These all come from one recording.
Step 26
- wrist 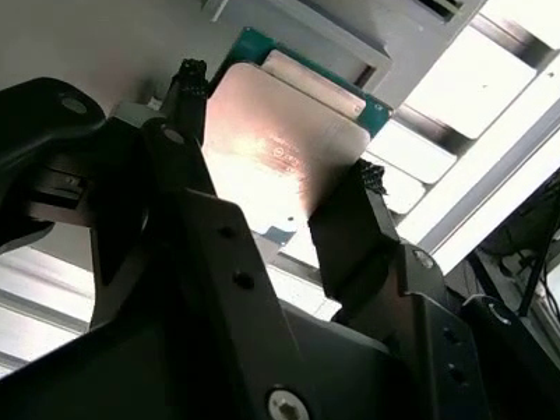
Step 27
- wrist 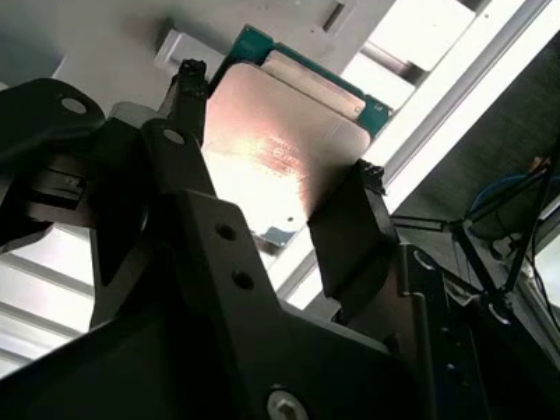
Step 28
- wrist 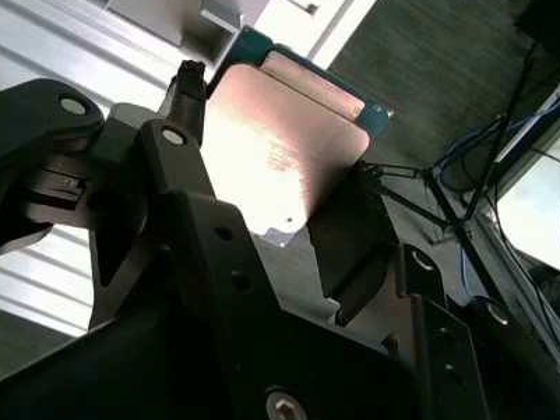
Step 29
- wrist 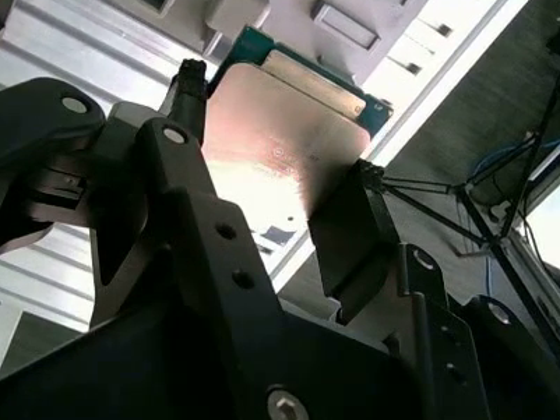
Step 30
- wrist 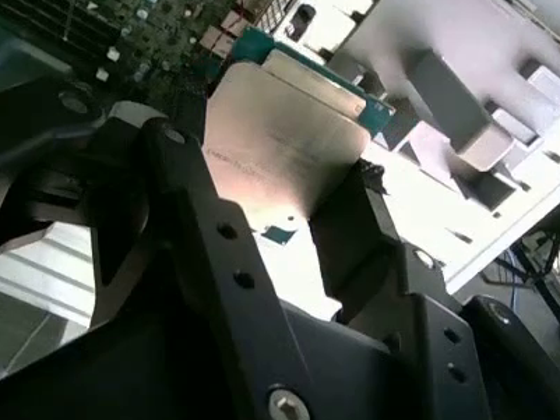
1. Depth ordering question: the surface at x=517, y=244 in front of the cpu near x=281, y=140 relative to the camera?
No.
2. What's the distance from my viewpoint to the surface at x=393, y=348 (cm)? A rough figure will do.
10
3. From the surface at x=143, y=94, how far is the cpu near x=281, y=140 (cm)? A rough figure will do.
34
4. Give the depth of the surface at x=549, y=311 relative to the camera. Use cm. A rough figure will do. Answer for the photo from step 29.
115
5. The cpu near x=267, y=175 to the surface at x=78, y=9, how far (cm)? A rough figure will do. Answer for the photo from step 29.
36
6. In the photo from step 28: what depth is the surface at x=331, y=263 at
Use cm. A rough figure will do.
14
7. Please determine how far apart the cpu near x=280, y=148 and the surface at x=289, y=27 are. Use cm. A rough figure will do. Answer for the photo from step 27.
10
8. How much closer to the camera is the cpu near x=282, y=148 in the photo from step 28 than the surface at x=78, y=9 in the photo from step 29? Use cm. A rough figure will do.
29
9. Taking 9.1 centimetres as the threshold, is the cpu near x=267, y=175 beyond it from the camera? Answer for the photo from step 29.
Yes.
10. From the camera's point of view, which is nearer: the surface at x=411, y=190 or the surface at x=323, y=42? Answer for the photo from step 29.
surface at x=323, y=42
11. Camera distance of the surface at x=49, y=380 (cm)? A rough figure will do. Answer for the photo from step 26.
6
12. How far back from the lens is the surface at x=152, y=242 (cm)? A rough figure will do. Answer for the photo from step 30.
9
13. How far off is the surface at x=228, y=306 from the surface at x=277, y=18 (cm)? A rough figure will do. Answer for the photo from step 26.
11
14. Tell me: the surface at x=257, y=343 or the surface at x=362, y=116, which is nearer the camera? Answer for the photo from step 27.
surface at x=257, y=343
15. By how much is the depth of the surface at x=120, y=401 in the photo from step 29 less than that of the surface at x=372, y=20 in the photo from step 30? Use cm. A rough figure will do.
39
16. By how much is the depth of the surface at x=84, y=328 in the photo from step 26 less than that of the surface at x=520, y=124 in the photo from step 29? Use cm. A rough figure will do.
127
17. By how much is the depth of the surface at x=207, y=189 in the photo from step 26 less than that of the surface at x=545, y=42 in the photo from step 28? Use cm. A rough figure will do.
113
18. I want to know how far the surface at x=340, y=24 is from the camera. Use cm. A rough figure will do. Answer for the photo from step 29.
44
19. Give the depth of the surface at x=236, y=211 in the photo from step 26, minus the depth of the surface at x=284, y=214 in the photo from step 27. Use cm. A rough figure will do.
-6
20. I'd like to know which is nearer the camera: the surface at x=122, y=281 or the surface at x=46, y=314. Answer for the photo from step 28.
surface at x=122, y=281
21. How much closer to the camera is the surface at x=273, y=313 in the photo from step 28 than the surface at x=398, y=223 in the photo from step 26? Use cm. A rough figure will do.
15
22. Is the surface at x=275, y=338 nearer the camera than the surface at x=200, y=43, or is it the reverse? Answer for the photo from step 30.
surface at x=275, y=338
